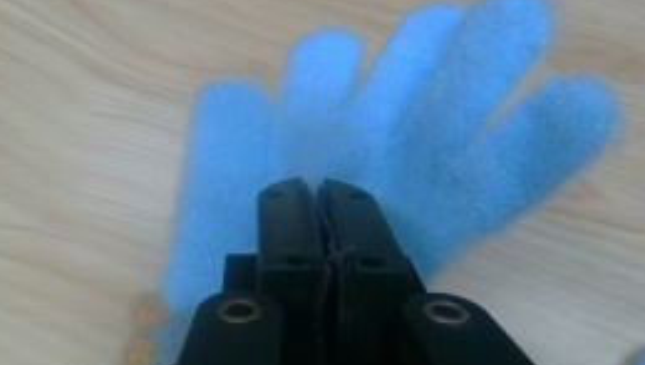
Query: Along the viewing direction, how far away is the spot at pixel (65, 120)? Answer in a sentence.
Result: From the lens, the spot at pixel (65, 120) is about 0.198 m away.
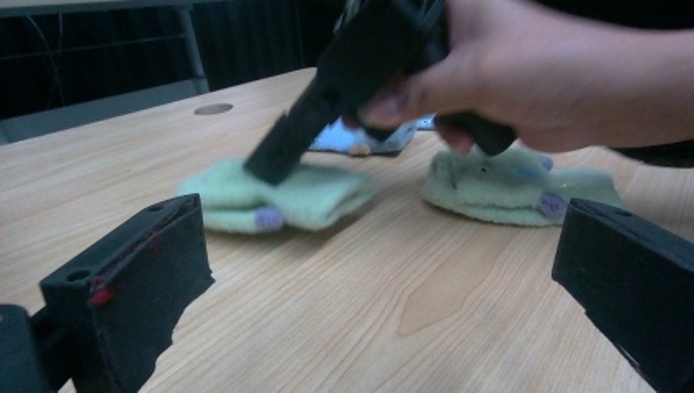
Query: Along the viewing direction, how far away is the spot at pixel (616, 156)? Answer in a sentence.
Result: From the lens, the spot at pixel (616, 156) is about 0.289 m away.
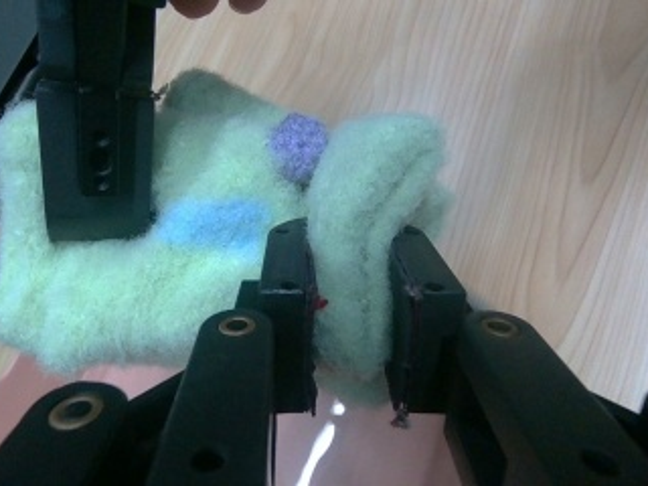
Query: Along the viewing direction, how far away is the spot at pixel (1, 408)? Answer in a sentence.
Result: From the lens, the spot at pixel (1, 408) is about 0.252 m away.
